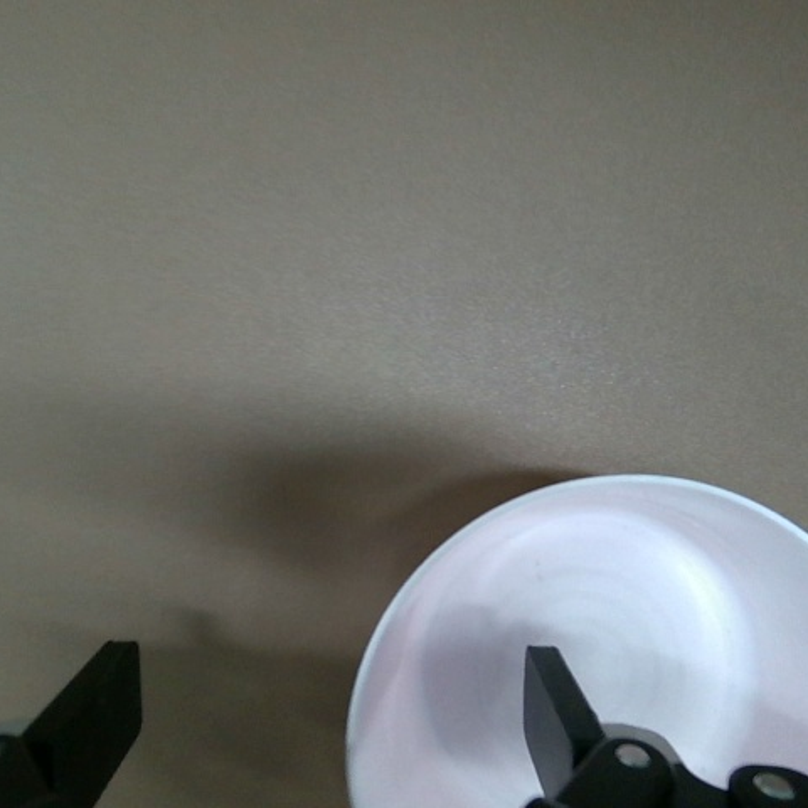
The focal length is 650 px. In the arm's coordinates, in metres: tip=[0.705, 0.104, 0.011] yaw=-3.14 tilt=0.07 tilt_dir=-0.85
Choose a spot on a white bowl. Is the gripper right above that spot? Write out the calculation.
White bowl: pixel (709, 627)
Going straight down, the gripper lands at: (342, 629)
Error right in the image ~ 0.100 m
Error up in the image ~ 0.002 m
Image right, in the arm's axes = (cos(yaw), sin(yaw)) = (cos(-3.14), sin(-3.14)) = (-1.000, -0.002)
Image up, in the arm's axes = (-sin(yaw), cos(yaw)) = (0.002, -1.000)
Move = error right * image right + error up * image up = 0.100 * (-1.000, -0.002) + 0.002 * (0.002, -1.000) = (-0.100, -0.002) m
New position = tip + move = (0.705, 0.104) + (-0.100, -0.002) = (0.605, 0.102) m
Distance to move = sqrt((-0.100)**2 + (-0.002)**2) = 0.100 m
Lined up (within 0.02 m)? 0.100 >= 0.02, so no
